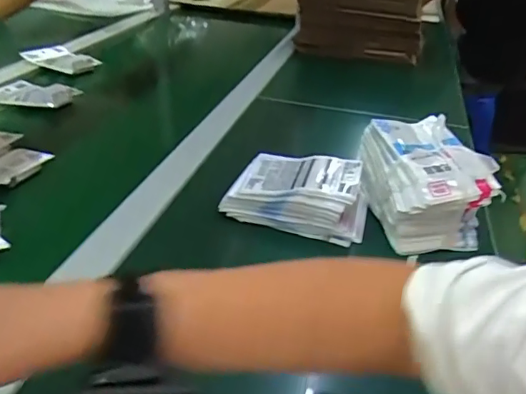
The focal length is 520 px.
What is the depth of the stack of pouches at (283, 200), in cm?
65.4
